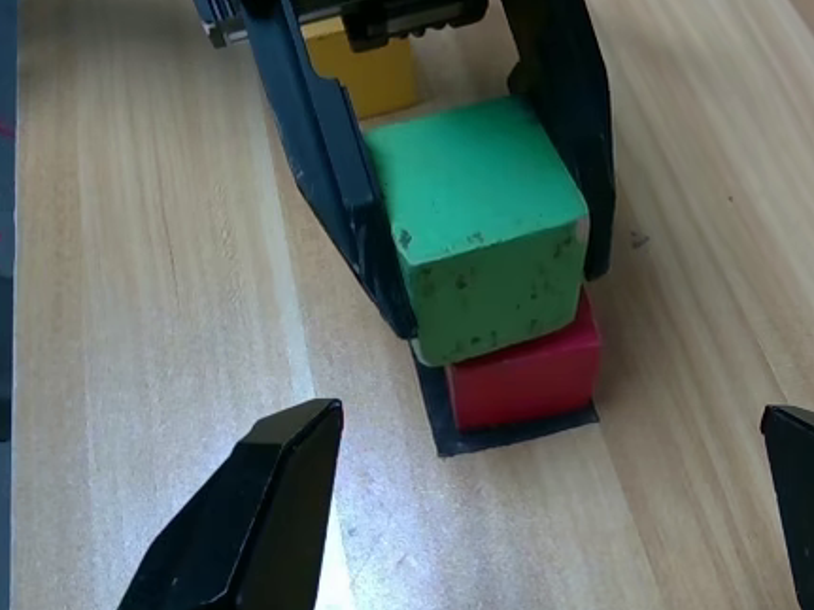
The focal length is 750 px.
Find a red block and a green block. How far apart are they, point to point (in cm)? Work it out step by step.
Red block: at (531, 369), depth ≈ 20.2 cm
Green block: at (473, 223), depth ≈ 16.2 cm
Offset in the image plane ≈ 3.4 cm
Depth offset = 20.2 - 16.2 = 4.0 cm
Straight-line distance = √(offset in the image plane² + depth offset²) = √(3.4² + 4.0²) = 5.2 cm
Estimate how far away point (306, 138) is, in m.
0.158
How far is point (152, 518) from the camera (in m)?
0.211
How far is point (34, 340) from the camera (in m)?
0.238
